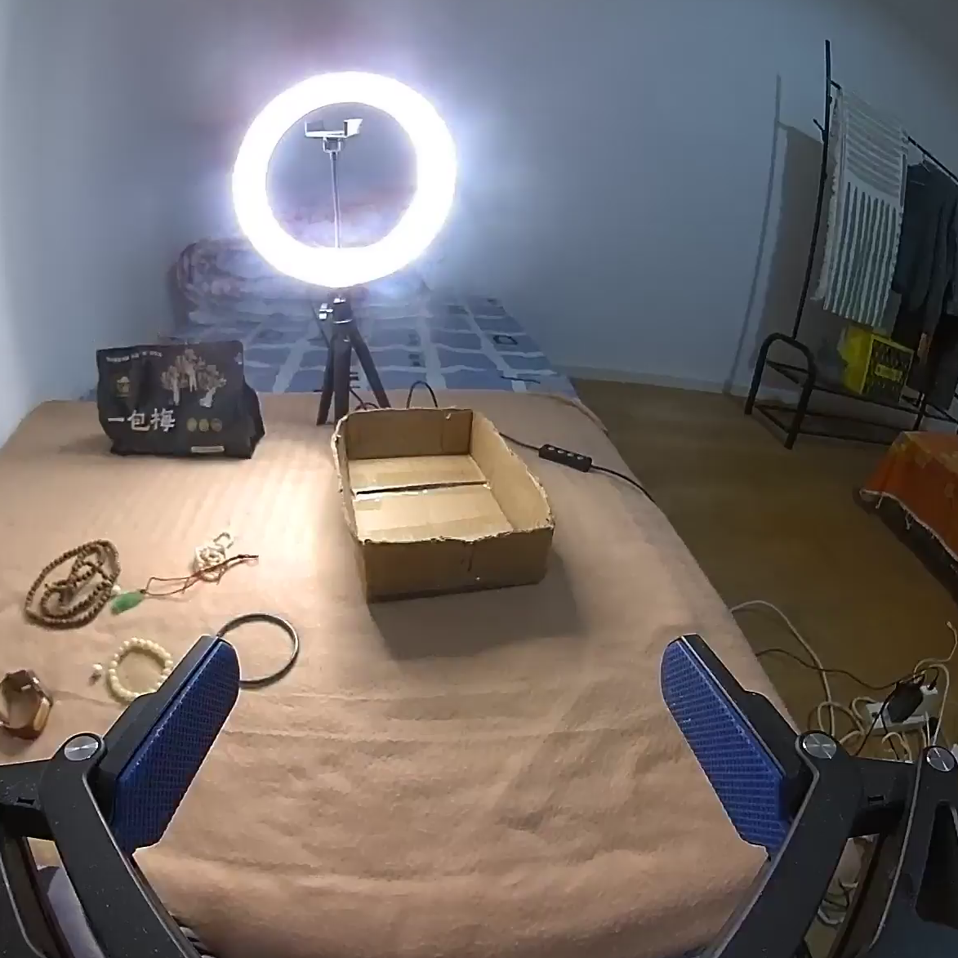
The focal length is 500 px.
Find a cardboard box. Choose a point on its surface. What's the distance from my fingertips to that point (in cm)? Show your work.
Where the fingertips would meet: at (454, 631), depth ≈ 12.9 cm
Cardboard box: at (444, 508), depth ≈ 52.9 cm
Forward = object depth − fingertip depth = 52.9 − 12.9 = 40.0 cm
Right of the fingertips ≈ -0.7 cm
Down from the fingertips ≈ -2.0 cm
Straight-line distance = √(forward² + right² + down²) = √(40.0² + (-0.7)² + (-2.0)²) = 40.1 cm
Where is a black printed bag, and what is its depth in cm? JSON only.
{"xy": [163, 398], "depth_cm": 57.5}
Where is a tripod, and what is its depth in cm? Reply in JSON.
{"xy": [345, 339], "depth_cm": 59.0}
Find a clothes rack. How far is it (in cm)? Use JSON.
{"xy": [798, 412], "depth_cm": 152.1}
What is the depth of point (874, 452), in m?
1.68
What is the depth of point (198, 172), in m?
1.20
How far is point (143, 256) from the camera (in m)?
1.01
